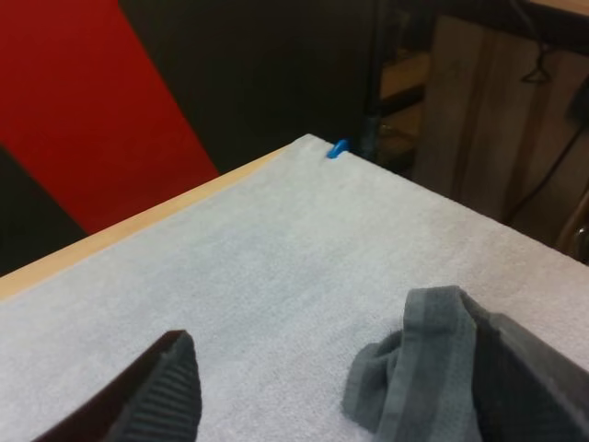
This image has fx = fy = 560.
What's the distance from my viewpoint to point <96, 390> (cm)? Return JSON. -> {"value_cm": 51.5}
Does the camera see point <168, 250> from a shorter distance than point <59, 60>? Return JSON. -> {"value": true}
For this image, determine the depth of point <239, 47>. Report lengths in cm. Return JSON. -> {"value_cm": 112.9}
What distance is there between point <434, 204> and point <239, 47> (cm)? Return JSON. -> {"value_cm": 59.4}
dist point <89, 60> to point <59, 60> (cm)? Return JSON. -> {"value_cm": 5.0}
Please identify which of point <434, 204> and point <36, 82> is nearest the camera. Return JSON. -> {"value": "point <434, 204>"}
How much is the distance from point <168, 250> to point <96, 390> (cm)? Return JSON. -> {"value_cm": 20.0}
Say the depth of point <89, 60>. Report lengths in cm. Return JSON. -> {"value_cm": 92.8}
